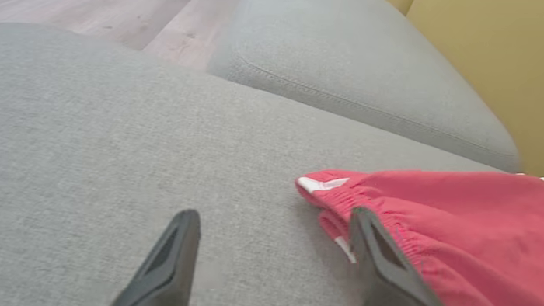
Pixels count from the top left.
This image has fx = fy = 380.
Distance from camera to pixel x=174, y=12: does it exceed 300 cm? (Y/N)

N.

depth from camera for pixel x=32, y=167

~21.3 cm.

Please determine how far apart pixel x=32, y=167 and pixel x=245, y=155 are.

~13.6 cm.

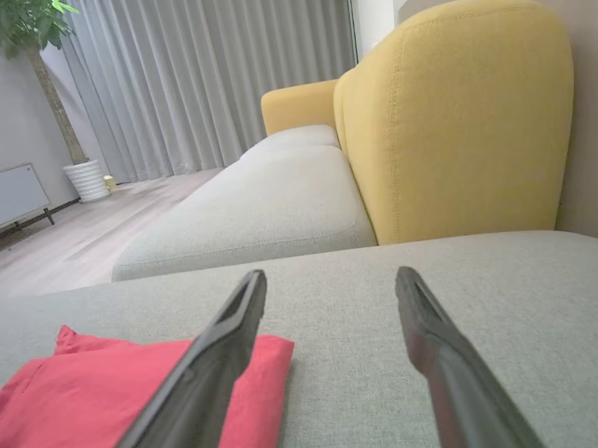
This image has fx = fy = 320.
Distance from camera to pixel x=517, y=33: does it exceed 70 cm? (Y/N)

N.

depth from camera for the potted plant at x=19, y=25

~284.4 cm.

Please determine how far apart pixel x=21, y=180 and the potted plant at x=19, y=25 are.

~139.9 cm.

